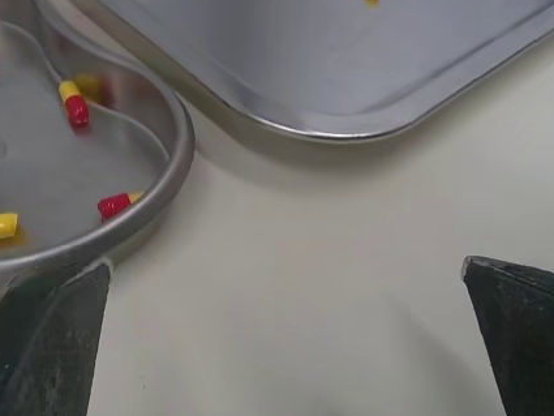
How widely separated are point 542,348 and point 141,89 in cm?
15.0

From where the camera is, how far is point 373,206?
0.604 ft

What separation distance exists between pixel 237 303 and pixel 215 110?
0.083 meters

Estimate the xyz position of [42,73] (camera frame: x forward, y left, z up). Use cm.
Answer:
(20.1, 9.4, 5.4)

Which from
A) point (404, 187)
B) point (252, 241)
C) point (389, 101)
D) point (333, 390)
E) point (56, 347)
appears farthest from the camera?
point (389, 101)

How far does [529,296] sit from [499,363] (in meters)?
0.016

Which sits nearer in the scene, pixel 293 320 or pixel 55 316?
pixel 55 316

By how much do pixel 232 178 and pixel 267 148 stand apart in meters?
0.021

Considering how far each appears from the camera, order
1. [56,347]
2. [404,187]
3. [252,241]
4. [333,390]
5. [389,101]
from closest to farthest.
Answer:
[56,347] < [333,390] < [252,241] < [404,187] < [389,101]

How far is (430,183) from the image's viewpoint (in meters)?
0.197

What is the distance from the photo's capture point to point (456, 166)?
206mm

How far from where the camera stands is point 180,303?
0.486 feet

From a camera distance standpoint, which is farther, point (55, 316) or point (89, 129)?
point (89, 129)

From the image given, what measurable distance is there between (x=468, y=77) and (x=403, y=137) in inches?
1.36

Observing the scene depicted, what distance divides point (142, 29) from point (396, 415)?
162mm

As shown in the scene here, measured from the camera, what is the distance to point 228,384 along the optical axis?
136 millimetres

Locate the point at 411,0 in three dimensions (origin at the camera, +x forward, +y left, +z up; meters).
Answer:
(0.292, -0.074, 0.114)

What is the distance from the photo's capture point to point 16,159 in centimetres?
17.1

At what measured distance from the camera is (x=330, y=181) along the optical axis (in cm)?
18.8

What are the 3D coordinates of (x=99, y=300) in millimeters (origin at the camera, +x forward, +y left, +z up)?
(93, 33, -17)

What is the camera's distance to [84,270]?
86mm

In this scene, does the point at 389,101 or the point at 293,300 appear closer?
the point at 293,300

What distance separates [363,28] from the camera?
266mm
